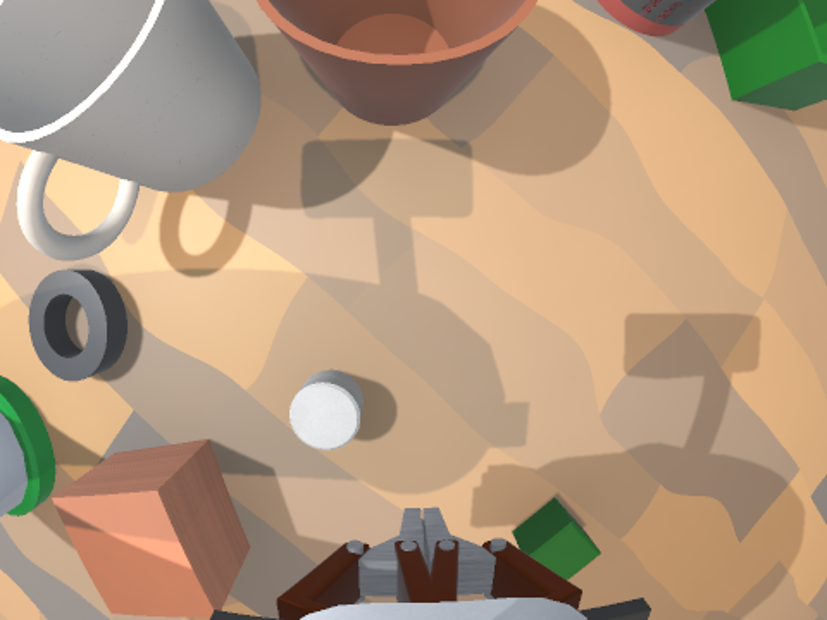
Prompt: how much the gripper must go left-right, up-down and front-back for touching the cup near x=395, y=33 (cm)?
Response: left by 0.9 cm, then up by 20.2 cm, then forward by 6.2 cm

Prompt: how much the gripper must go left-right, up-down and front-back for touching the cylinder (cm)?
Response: left by 3.6 cm, then up by 3.0 cm, then forward by 3.9 cm

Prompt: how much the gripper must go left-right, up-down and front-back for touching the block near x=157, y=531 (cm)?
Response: left by 10.5 cm, then down by 1.6 cm, then forward by 0.5 cm

